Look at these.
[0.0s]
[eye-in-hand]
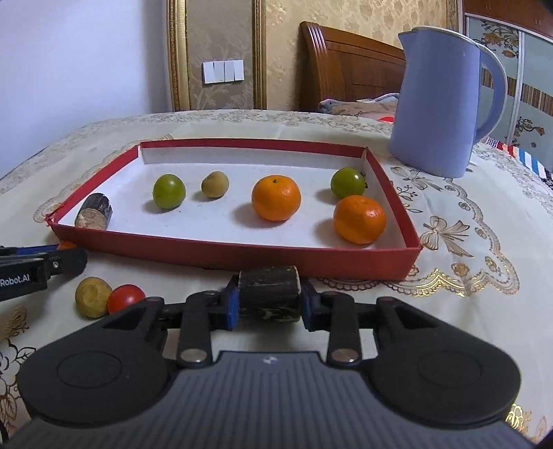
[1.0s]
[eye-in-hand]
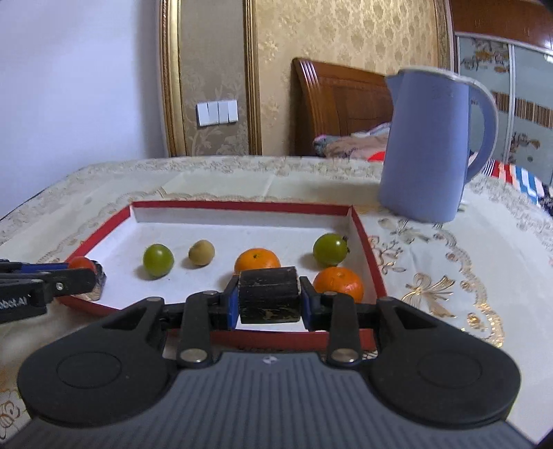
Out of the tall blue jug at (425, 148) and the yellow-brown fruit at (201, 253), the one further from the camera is the tall blue jug.
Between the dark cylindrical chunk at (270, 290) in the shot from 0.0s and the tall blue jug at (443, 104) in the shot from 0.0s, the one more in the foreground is the dark cylindrical chunk.
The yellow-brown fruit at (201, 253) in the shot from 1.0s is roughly 3.2 centimeters across.
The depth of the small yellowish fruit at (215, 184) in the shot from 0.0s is 25.2 centimeters.
